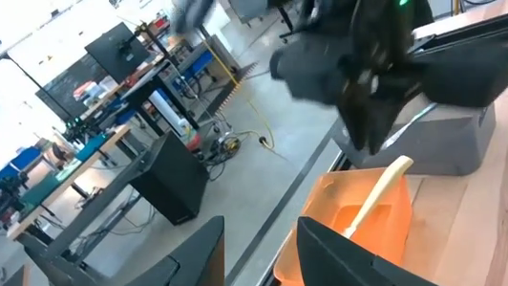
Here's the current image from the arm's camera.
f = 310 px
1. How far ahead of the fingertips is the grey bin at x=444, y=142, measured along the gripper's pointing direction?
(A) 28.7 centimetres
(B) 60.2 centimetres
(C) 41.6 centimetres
A
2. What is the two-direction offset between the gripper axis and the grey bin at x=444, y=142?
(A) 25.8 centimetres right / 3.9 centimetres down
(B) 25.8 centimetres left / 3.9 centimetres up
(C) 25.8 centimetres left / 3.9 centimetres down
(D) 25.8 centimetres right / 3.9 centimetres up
A
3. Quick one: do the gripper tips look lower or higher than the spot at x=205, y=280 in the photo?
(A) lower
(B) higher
B
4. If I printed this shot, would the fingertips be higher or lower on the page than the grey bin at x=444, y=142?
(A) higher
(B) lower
B
